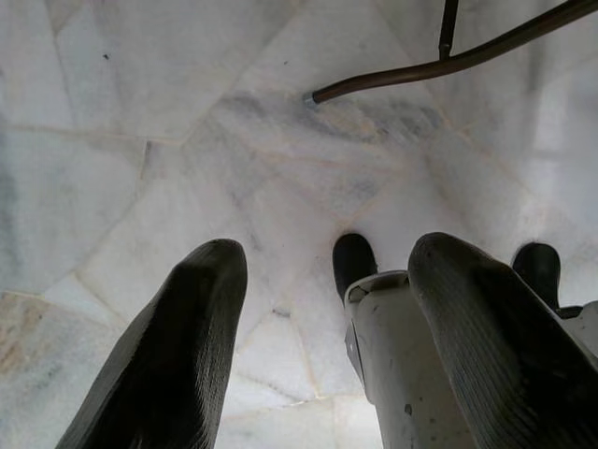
In this picture, how far from the camera is pixel [271, 49] (m)? Round it.
Roughly 0.68 m from the viewpoint.
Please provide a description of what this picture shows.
The picture shows a view down past two dark gripper fingers to a pale, stone-like floor, with a bent brown tube at the upper right and pale parts with black rounded tips at the lower right.
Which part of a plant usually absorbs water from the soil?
The roots
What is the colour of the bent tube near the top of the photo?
Dark brown
What's the camera's distance to the floor located at [188, 123] (m)? Round it.
It's roughly 0.69 m from the lens.
Where along the depth axis is pixel [528, 142], counting from the camera (m)? Round it.
That's 0.65 m.
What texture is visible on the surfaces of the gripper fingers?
The gripper fingers have a finely ridged texture.
In this image, which is closer: pixel [456, 254] or pixel [79, 210]?
It looks like pixel [456, 254] is nearer.
